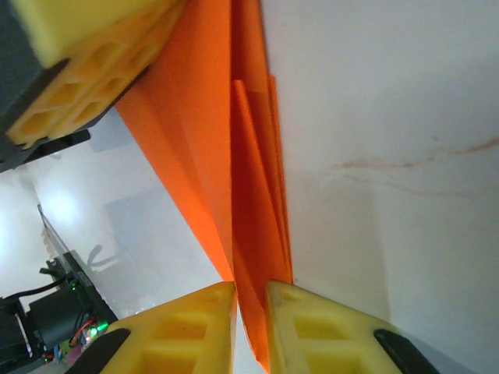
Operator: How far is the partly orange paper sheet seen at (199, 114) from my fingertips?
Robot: Roughly 2.2 in
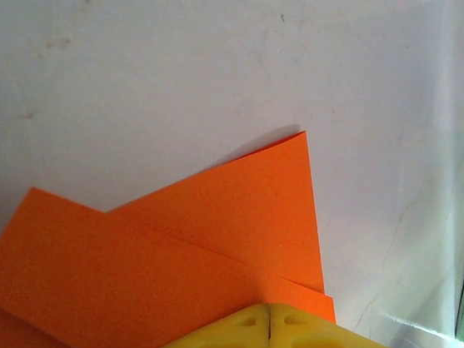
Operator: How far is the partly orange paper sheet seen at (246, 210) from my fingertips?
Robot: Roughly 1.3 in
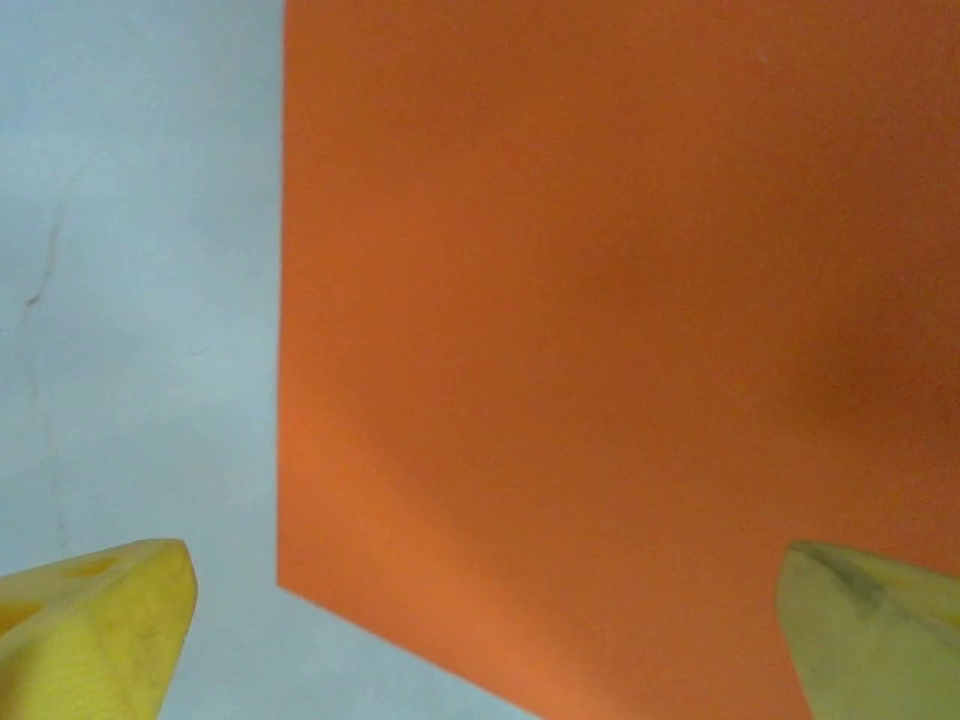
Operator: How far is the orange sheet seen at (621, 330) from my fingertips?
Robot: Roughly 2.2 in
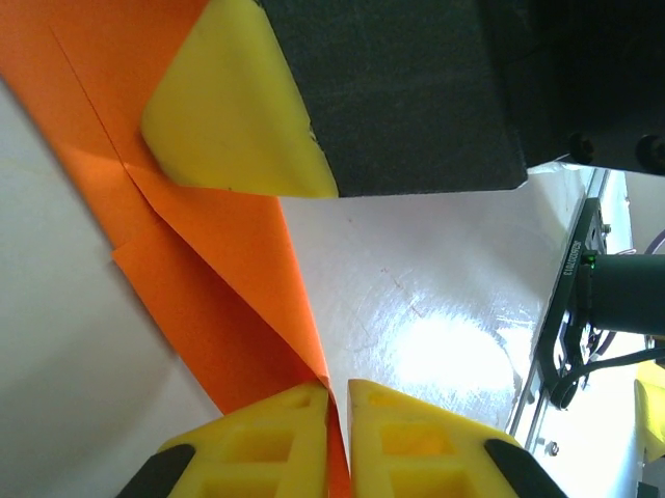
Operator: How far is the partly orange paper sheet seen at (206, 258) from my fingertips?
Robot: Roughly 1.7 in
